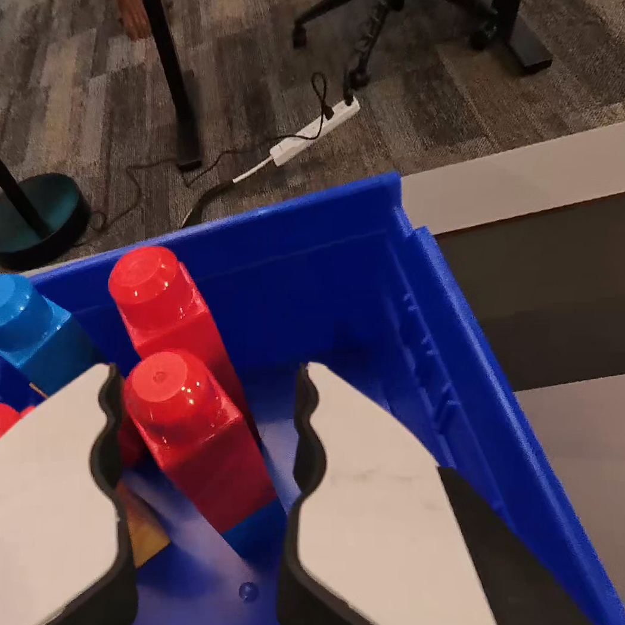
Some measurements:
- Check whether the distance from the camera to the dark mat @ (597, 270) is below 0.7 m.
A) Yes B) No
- A
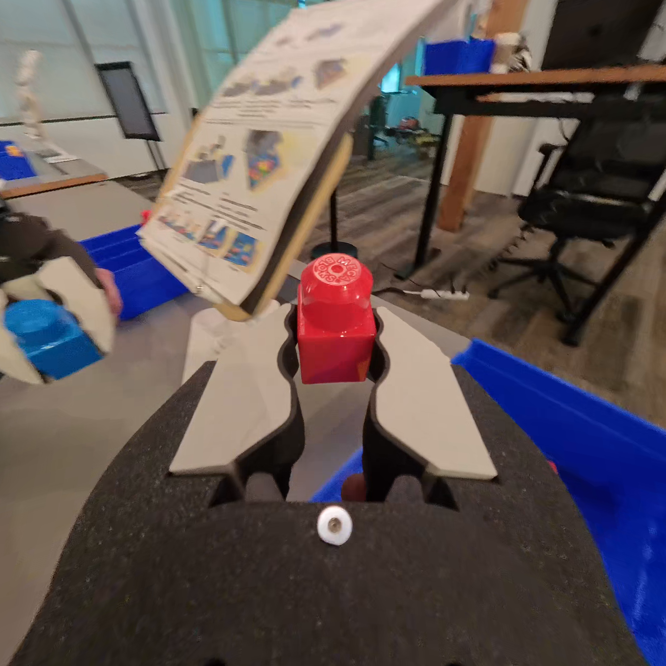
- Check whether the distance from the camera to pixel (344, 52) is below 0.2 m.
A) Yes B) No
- B
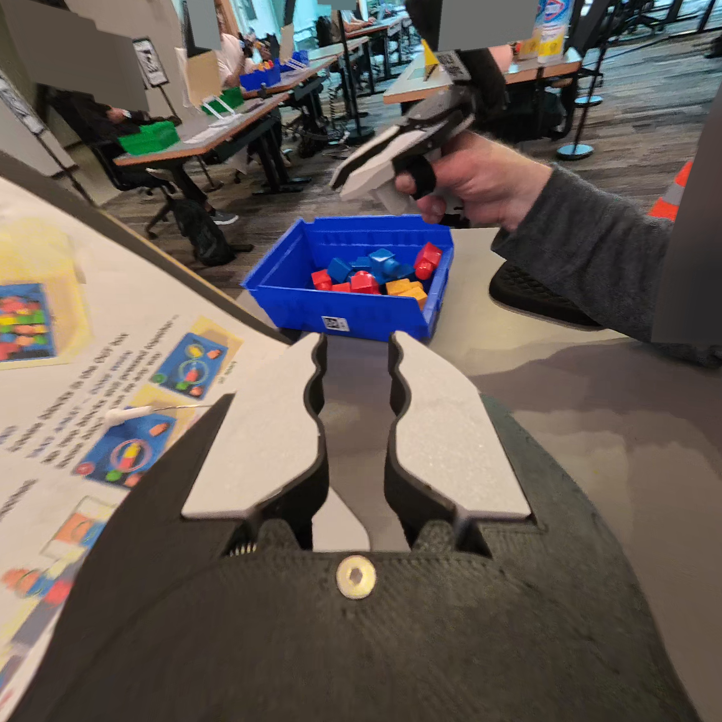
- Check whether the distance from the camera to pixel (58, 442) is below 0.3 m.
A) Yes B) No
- A
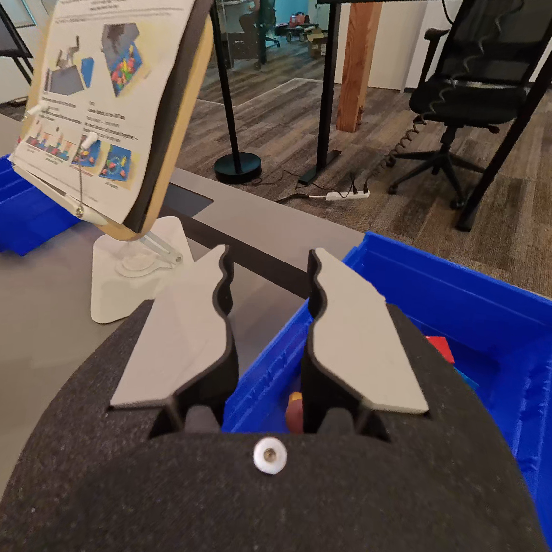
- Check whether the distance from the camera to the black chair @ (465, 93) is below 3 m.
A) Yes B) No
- A
